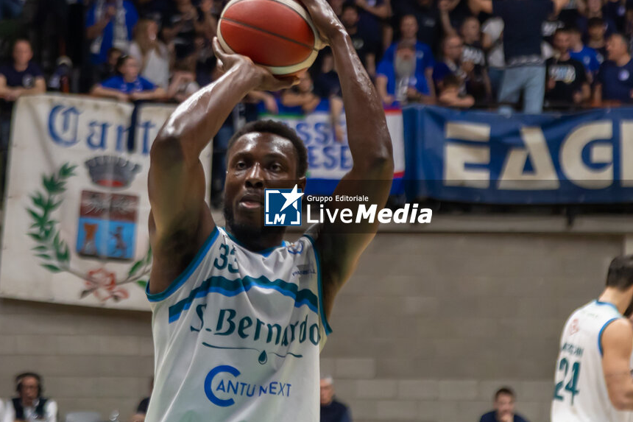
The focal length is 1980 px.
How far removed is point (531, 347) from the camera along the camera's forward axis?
62.4 feet

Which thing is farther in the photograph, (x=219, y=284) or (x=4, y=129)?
(x=4, y=129)

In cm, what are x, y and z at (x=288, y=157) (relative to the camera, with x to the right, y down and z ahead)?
(-8, -15, 541)

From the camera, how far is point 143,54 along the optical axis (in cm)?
1990

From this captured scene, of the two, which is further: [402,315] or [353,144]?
[402,315]

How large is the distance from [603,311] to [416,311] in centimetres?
878

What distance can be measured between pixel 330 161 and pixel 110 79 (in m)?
2.40

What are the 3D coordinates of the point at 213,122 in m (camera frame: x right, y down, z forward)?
(-0.26, -0.22, 4.94)

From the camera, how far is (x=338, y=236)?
5.52 m

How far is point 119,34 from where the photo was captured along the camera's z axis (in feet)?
66.9

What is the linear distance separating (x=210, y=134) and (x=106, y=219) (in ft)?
45.0

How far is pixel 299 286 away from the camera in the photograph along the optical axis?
17.5 feet

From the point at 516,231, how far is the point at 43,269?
453cm

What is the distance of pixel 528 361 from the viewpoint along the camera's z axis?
19.0 metres

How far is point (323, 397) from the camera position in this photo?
15.8 meters

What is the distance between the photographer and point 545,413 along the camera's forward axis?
62.4 feet

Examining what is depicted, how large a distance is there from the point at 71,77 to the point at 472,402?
5.01m

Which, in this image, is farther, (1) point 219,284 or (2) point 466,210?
(2) point 466,210

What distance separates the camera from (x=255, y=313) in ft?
16.9

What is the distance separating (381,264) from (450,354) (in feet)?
3.55

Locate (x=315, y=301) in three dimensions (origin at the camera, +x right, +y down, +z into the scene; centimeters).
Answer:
(0, 25, 540)
